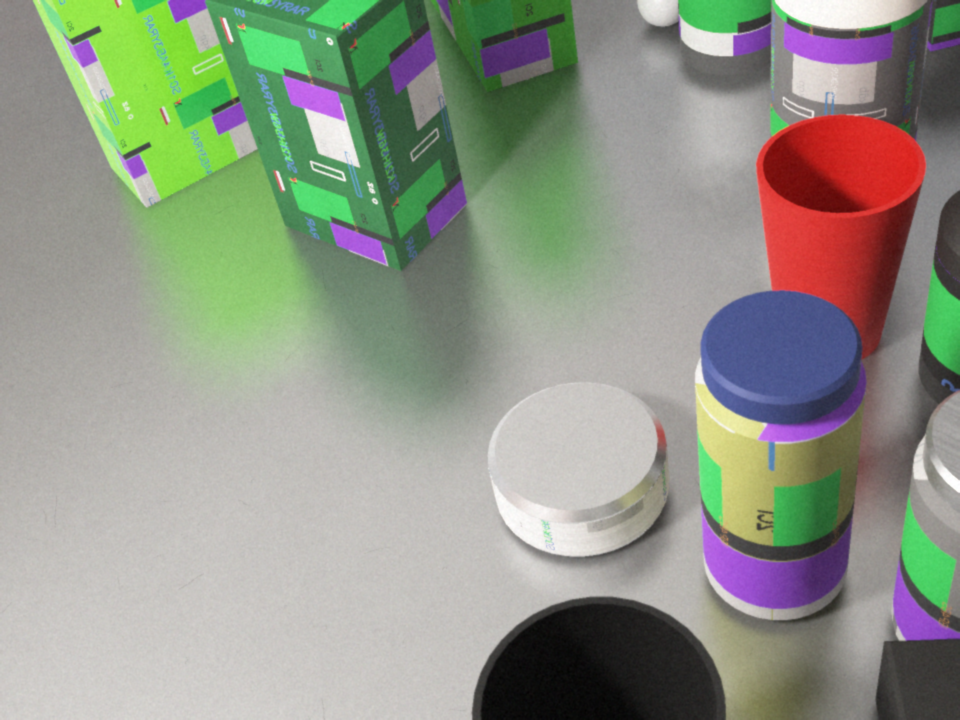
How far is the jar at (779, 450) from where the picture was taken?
45.3 centimeters
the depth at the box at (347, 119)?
66.7 centimeters
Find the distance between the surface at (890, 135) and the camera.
58.9 centimeters
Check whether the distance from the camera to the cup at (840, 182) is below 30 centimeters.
no
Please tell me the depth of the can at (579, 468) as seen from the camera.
57.4 centimeters
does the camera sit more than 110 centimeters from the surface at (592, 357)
no
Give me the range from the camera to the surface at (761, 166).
58.3 centimeters
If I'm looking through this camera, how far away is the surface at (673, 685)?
44.9 centimeters
